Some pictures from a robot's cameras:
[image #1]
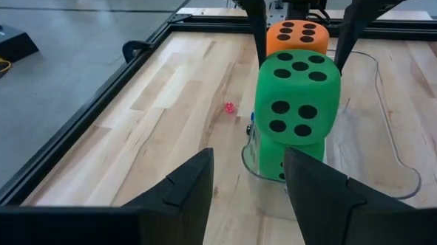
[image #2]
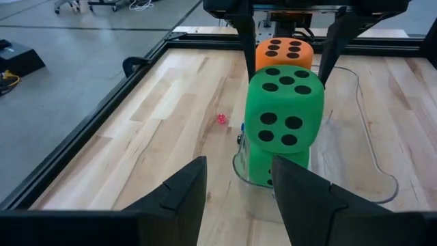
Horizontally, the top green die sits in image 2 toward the right.
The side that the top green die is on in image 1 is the right.
